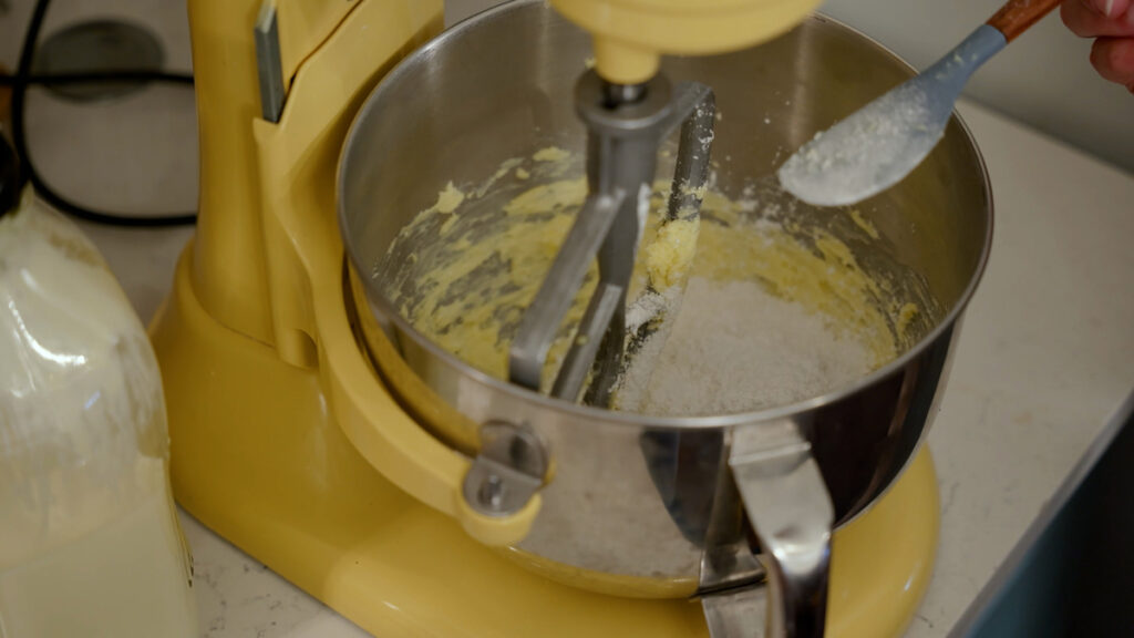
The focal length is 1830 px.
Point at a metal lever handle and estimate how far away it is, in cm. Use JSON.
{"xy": [787, 523], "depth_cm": 55.7}
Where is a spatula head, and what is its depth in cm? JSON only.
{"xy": [886, 132], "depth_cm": 61.0}
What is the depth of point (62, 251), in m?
0.589
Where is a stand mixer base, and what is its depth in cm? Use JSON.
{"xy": [423, 551], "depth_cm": 68.4}
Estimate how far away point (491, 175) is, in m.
0.740
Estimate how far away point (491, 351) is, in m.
0.786
